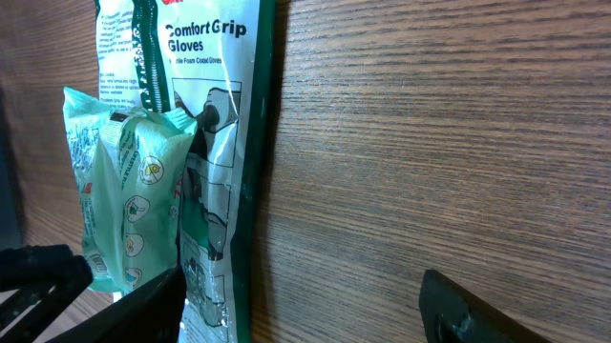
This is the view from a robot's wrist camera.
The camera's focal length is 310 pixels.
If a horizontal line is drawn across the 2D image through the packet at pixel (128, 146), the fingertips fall below it.
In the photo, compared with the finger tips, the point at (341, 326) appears lower.
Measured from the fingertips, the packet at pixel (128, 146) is 10 cm away.
